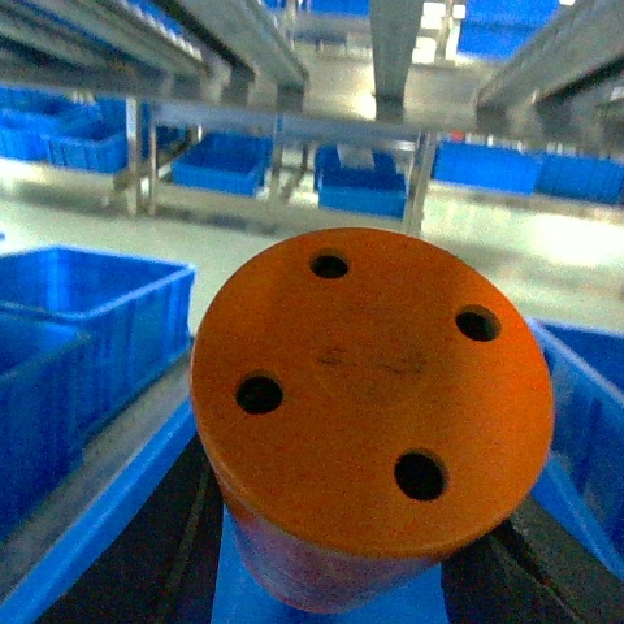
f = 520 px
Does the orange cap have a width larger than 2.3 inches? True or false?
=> False.
